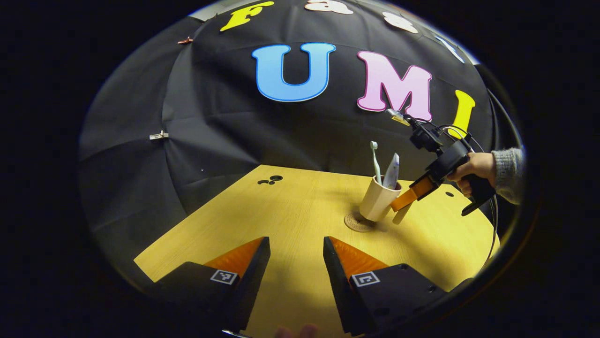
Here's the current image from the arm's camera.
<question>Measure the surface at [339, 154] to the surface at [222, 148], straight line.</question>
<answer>0.549 metres</answer>
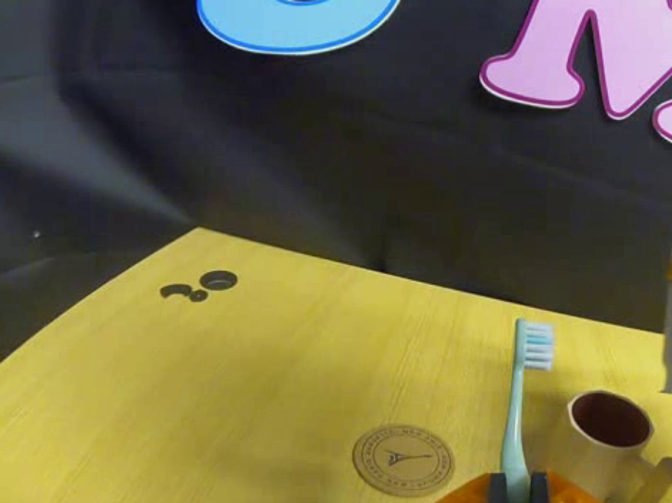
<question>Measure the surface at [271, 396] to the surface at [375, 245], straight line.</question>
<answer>0.317 metres</answer>
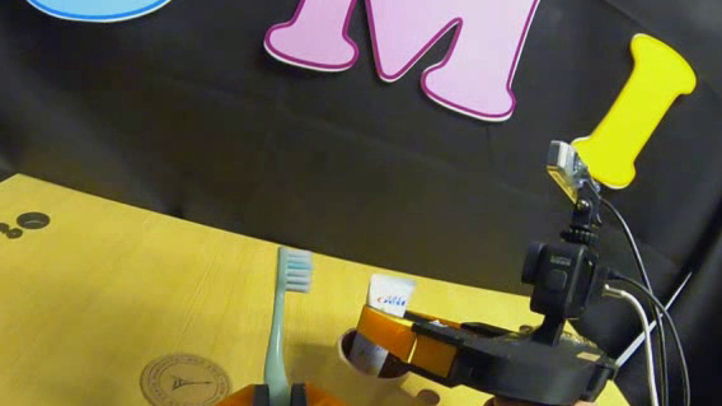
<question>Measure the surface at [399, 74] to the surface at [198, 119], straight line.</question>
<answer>0.286 metres</answer>
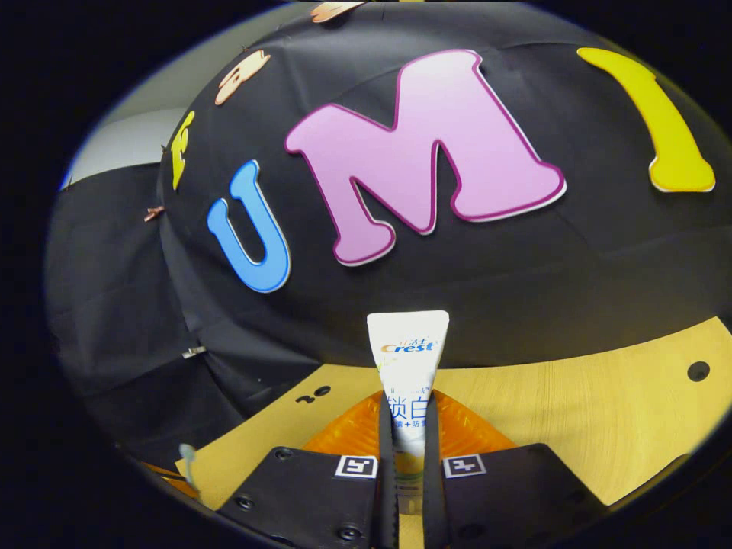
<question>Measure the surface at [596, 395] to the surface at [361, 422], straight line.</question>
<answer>0.378 metres</answer>
